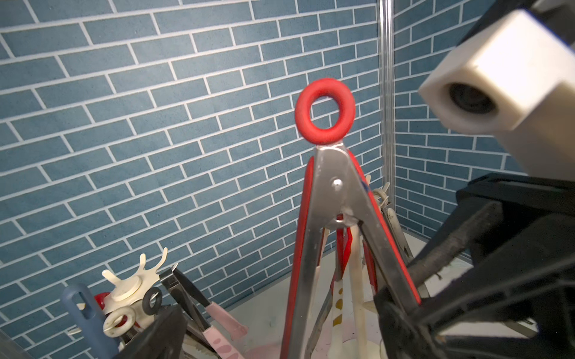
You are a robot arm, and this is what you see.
Which one is farther, camera-wise: the spot at <110, 70> or the spot at <397, 18>? The spot at <397, 18>
Which one is farther, camera-wise: the spot at <368, 51> or the spot at <169, 182>? The spot at <368, 51>
Can you estimate how far the spot at <169, 182> is from the spot at <181, 85>? Round it. Spell it out. Twenty-two centimetres
What's the range from the camera to the spot at <194, 139>? Round it. Spell it out. Fifty-one centimetres
Find out if the spot at <141, 45> is farther than 30 centimetres from the camera Yes
